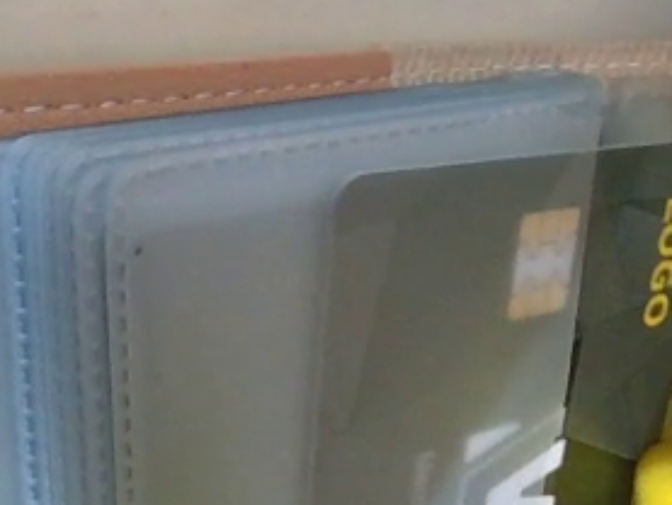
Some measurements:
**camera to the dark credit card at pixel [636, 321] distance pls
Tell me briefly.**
4.4 in, roughly.

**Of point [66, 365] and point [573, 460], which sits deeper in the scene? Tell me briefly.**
Point [573, 460] is more distant.

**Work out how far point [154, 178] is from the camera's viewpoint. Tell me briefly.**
I'd say 2.8 in.

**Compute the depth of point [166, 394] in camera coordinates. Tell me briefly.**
Depth: 2.9 in.

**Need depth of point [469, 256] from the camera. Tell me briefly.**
Roughly 3.6 in from the viewpoint.

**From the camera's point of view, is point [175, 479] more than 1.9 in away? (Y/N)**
Y

